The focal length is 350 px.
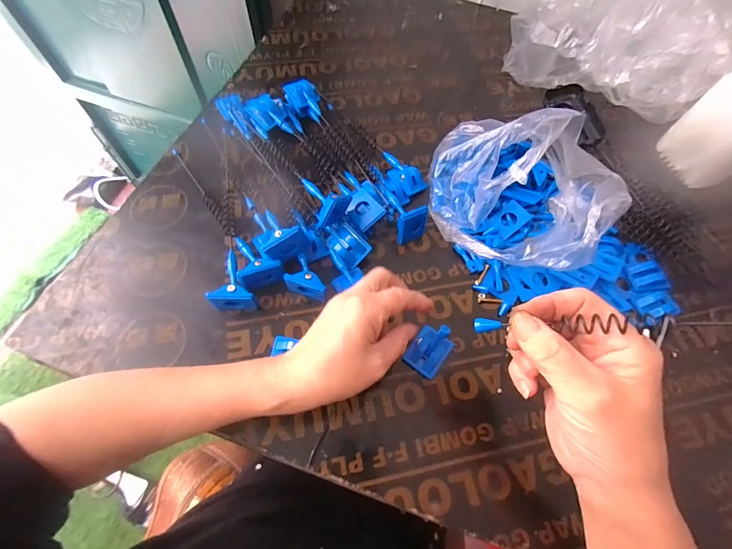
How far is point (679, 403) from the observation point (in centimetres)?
34.5

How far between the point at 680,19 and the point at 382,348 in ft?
1.836

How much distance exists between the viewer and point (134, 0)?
0.730 m

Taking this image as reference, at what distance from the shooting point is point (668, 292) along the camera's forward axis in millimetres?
389

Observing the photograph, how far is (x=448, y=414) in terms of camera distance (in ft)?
1.319

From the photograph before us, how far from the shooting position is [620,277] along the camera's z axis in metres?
0.401

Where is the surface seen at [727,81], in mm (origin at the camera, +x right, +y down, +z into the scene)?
(424, -227, 414)

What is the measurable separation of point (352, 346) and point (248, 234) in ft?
0.714

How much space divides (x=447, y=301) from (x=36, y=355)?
401mm

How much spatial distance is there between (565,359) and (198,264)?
350 mm

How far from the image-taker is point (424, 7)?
639mm

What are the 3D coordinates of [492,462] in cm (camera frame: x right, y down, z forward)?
(11.2, 16.5, 31.1)

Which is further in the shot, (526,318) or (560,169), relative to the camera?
(560,169)

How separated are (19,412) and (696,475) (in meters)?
0.547

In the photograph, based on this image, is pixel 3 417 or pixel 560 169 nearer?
pixel 3 417

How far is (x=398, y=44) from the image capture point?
57.5cm

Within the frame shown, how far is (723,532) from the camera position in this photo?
297 millimetres

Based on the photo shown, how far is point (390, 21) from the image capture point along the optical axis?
0.604 m

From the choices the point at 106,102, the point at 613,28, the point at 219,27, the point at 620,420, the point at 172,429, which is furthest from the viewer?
the point at 106,102

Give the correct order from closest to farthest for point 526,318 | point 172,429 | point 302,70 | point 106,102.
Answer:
point 526,318 < point 172,429 < point 302,70 < point 106,102

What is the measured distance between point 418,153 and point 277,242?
0.241 metres

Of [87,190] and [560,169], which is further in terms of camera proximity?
[87,190]

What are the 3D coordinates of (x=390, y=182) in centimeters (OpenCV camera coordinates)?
(2.9, -11.2, 42.8)
